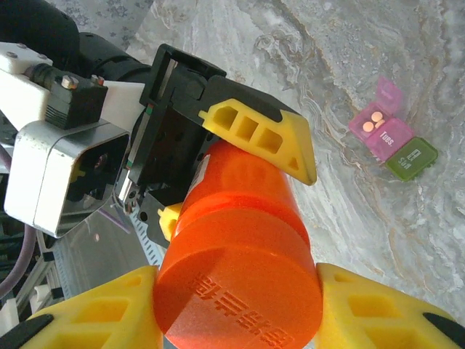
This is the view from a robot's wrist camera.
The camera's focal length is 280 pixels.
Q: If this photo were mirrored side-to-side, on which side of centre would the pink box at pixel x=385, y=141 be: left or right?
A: left
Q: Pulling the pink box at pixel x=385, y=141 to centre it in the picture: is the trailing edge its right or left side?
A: right
